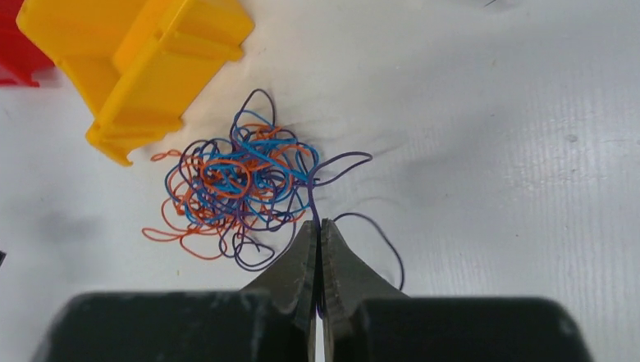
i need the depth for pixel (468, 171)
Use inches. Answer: 8.8 in from the camera.
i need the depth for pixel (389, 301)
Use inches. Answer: 1.3 in from the camera.
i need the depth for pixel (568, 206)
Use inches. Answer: 8.0 in from the camera.
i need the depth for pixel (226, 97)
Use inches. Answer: 11.7 in from the camera.
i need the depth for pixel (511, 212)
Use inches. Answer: 8.6 in from the camera.
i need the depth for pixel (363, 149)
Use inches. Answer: 9.9 in from the camera.
